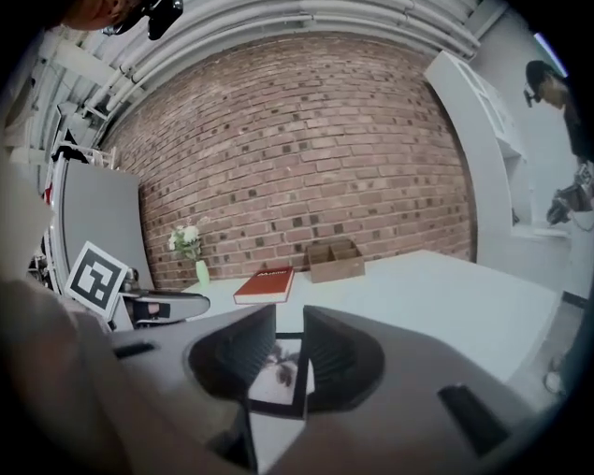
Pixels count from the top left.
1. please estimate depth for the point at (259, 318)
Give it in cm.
around 8.9cm
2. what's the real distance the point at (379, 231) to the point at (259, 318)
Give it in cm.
around 67.7cm
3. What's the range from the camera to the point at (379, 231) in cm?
around 61.8cm
